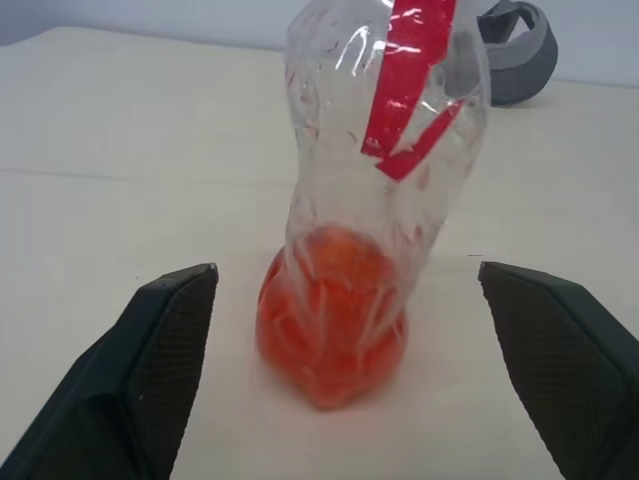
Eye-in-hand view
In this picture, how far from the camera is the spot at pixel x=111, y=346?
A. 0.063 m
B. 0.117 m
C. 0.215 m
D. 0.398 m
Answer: A
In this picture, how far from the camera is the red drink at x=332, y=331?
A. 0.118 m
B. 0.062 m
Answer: A
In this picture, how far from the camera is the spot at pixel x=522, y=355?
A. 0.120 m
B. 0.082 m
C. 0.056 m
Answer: B
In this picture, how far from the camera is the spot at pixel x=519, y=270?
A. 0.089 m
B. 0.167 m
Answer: A
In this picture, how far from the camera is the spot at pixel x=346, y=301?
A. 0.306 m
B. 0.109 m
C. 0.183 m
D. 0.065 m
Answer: B
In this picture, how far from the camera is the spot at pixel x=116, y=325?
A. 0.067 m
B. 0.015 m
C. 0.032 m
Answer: A
